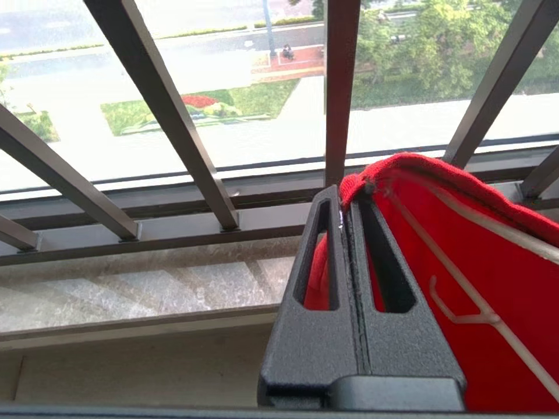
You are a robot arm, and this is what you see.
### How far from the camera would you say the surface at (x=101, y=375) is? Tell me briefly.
783 millimeters.

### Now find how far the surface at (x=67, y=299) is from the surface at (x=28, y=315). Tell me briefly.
About 60 millimeters apart.

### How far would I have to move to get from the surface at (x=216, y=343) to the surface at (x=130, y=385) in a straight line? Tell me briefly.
That's roughly 183 millimeters.

